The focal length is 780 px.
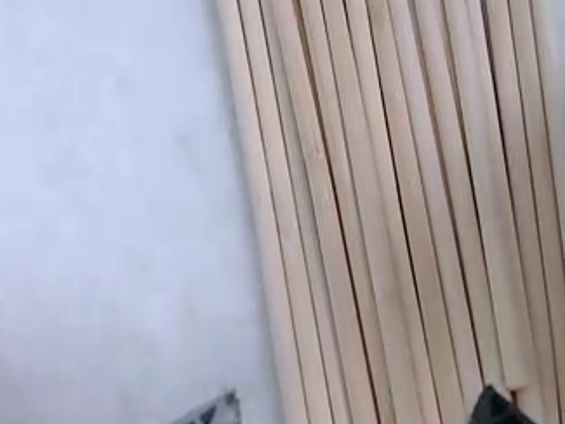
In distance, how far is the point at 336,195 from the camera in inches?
7.71

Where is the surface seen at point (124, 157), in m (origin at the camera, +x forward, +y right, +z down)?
(0.208, -0.041, -0.014)

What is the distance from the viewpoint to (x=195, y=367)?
18.6cm

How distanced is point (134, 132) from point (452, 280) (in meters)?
0.091

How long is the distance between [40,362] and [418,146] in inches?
4.22

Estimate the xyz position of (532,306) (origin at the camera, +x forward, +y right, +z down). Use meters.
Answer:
(0.183, 0.059, 0.022)

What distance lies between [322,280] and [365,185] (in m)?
0.027

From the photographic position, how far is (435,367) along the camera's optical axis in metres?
0.179

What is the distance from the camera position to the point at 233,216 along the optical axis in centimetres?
19.9

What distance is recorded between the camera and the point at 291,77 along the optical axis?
0.208 metres

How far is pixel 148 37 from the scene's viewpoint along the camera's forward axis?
0.220 meters

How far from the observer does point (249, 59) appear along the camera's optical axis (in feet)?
0.695

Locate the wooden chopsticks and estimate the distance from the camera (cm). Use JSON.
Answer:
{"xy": [405, 204], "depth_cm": 19.4}

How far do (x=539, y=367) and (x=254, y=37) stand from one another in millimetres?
112

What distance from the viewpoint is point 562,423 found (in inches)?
6.83
